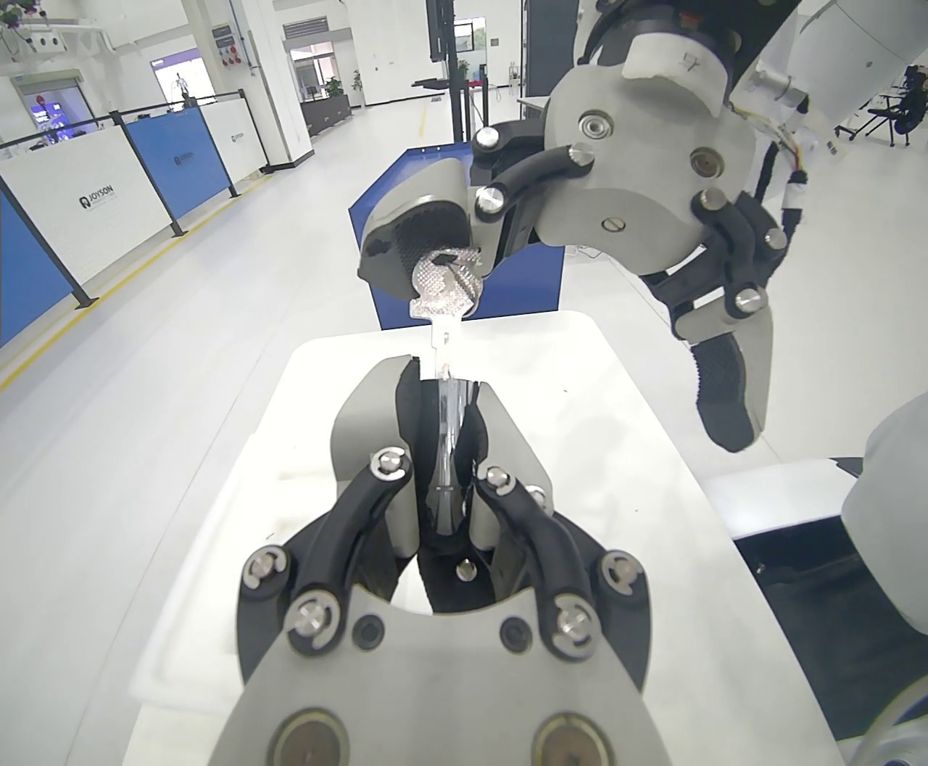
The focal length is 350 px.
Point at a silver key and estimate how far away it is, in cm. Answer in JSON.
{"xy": [446, 283], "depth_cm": 12.0}
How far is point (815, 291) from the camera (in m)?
1.72
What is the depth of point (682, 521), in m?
0.37
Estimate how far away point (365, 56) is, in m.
5.64
